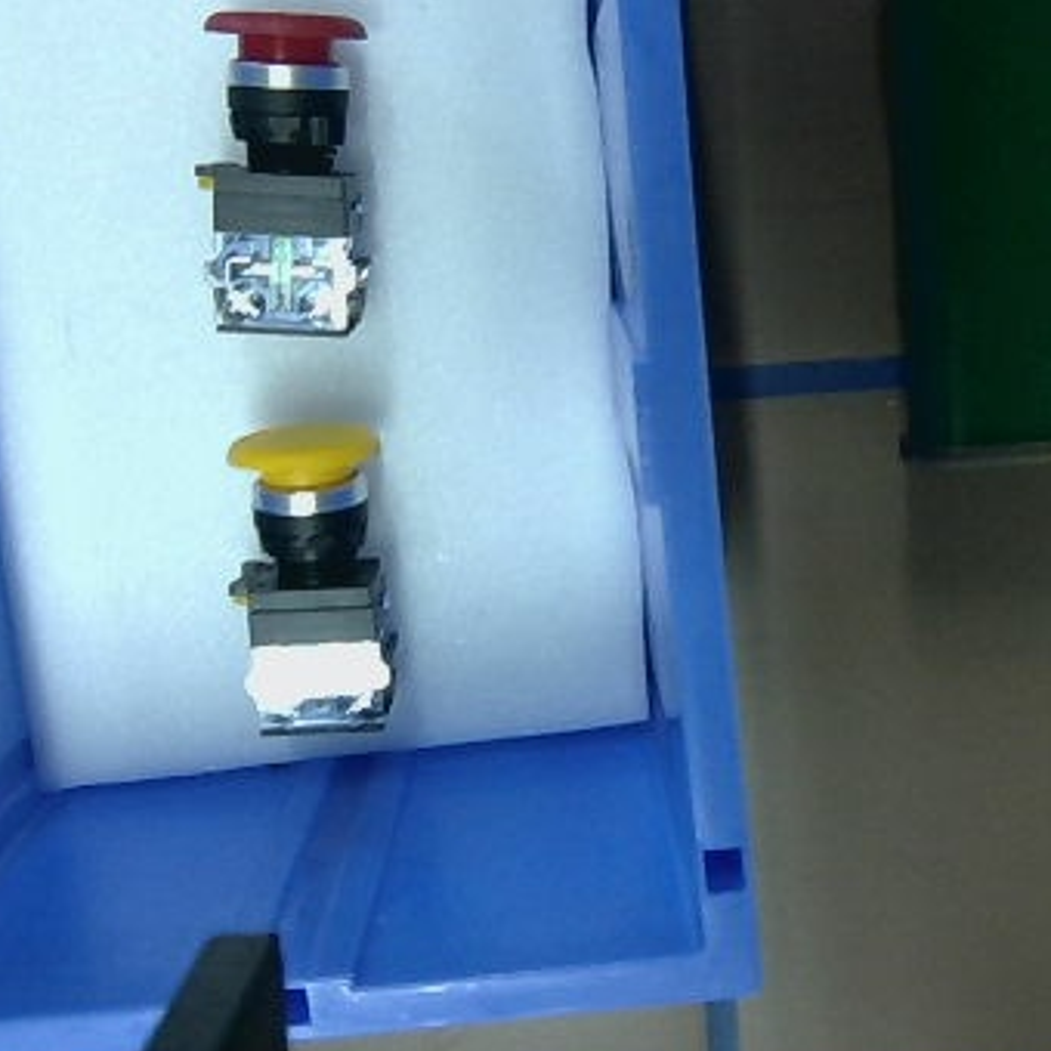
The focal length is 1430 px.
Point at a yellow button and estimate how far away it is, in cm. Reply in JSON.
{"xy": [316, 455], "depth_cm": 36.0}
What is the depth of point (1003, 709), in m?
0.443
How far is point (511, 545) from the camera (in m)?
0.397
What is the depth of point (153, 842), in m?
0.369
